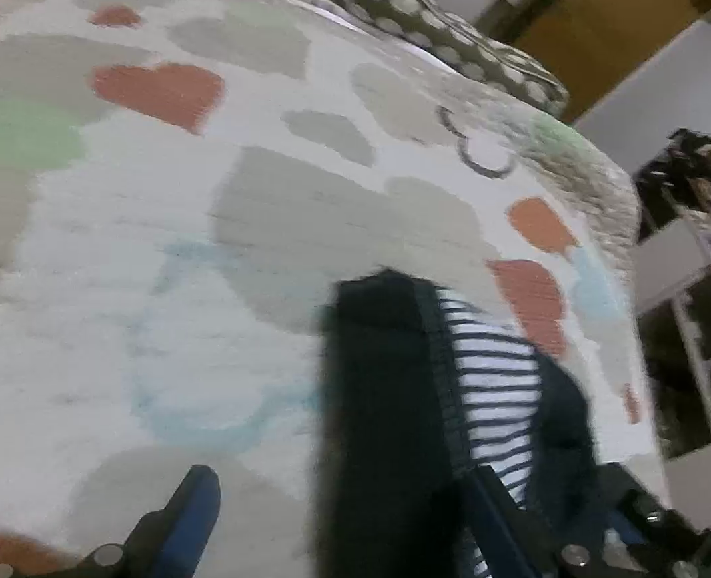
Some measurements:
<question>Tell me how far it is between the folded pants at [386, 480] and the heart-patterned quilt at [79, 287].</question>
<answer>13.2 cm</answer>
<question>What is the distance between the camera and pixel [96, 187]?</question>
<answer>15.6 cm</answer>
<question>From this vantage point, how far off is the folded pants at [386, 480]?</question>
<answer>12.0 cm</answer>
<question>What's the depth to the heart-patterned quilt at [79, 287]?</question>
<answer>13.0 cm</answer>
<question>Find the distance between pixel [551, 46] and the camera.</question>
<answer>207.8 cm</answer>
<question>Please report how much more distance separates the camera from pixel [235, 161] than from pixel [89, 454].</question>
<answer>10.6 cm</answer>
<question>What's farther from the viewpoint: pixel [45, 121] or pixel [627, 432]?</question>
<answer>Pixel [627, 432]</answer>
